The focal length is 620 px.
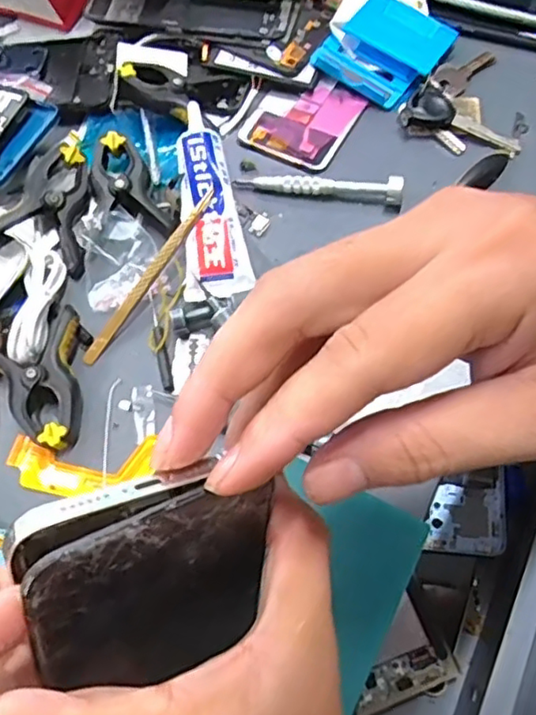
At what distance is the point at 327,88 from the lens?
45.3cm

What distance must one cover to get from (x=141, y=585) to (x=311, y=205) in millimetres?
293

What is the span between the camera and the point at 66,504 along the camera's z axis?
0.546 feet

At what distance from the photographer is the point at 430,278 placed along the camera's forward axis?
161 mm

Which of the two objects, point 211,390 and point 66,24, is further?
point 66,24

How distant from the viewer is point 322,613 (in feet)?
0.647

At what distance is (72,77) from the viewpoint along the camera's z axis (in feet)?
1.551

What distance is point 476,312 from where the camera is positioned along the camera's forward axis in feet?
0.505

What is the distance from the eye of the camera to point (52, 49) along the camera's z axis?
49.4 cm

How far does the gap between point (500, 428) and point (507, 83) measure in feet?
1.203

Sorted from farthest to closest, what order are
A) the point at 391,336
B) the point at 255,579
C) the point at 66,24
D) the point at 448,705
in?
the point at 66,24 → the point at 448,705 → the point at 255,579 → the point at 391,336

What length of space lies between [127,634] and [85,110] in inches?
15.51

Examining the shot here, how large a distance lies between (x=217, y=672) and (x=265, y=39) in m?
0.434

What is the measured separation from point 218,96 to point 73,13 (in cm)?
14.3

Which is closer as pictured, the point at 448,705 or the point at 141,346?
the point at 141,346

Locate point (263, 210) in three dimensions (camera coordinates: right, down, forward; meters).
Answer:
(-0.002, -0.098, 0.419)

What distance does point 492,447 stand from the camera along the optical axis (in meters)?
0.167

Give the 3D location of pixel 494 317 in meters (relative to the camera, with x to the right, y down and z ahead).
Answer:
(0.057, -0.010, 0.154)

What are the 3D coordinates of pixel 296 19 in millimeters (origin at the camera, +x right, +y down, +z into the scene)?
(23, -256, 474)

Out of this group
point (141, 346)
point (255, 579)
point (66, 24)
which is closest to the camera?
point (255, 579)

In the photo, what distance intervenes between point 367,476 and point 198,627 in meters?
0.072

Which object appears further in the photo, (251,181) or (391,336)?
(251,181)

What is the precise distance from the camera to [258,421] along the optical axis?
0.553 feet
